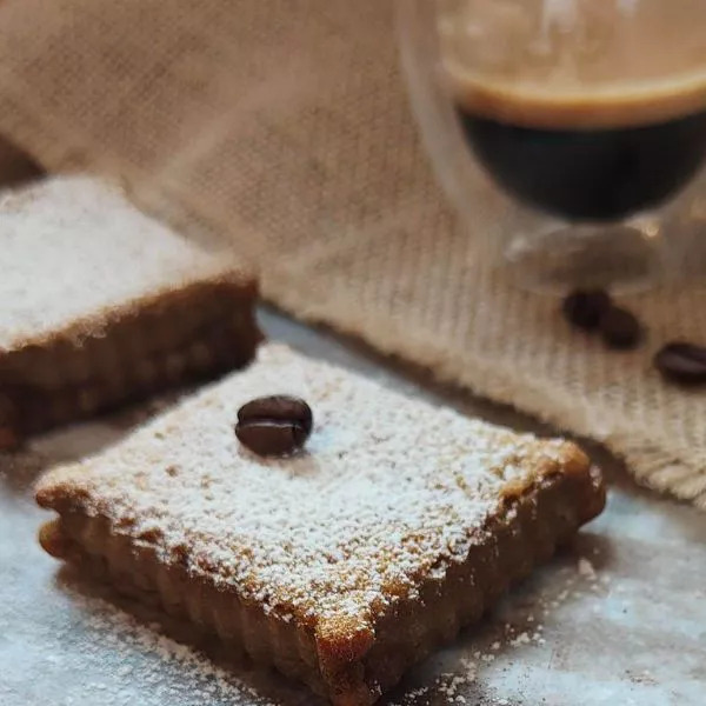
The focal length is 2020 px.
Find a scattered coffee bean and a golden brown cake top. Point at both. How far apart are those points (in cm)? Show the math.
Scattered coffee bean: pixel (274, 425), depth ≈ 28.6 cm
Golden brown cake top: pixel (311, 500), depth ≈ 27.6 cm
Difference across the image ≈ 1.1 cm
Depth difference = 28.6 - 27.6 = 1.0 cm
Total distance = sqrt(difference across the image^2 + depth difference^2) = sqrt(1.1^2 + 1.0^2) = 1.5 cm
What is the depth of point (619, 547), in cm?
28.9
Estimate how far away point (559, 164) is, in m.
0.341
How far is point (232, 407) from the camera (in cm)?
29.8
